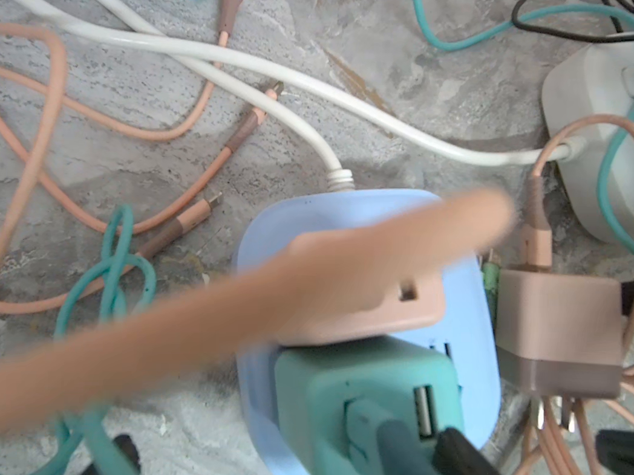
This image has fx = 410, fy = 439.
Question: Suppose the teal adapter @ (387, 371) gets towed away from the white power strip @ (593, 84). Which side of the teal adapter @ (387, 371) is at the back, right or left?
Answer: right

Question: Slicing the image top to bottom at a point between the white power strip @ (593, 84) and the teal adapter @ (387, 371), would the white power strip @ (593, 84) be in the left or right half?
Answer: right

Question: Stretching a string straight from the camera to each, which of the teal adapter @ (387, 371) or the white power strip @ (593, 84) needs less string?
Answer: the teal adapter

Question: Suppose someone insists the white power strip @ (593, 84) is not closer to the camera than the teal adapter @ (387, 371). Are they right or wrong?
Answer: right

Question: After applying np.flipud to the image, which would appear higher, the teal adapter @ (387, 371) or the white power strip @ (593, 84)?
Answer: the teal adapter

